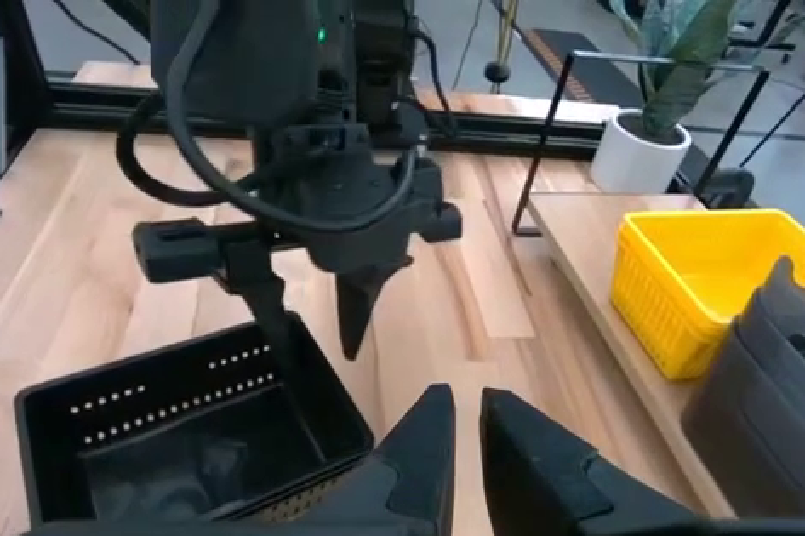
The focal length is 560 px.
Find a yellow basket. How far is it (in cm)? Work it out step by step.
Pixel: (698, 256)
Edges: (623, 317), (795, 221)
Apparent size = sqrt((795 - 623)^2 + (317 - 221)^2) = 197 px
Actual size: about 15.8 cm
Depth = focal length * actual size / apparent size = 560 * 15.8 / 197 = 44.9 cm
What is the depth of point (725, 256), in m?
0.45
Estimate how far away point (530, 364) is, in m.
0.44
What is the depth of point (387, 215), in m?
0.25
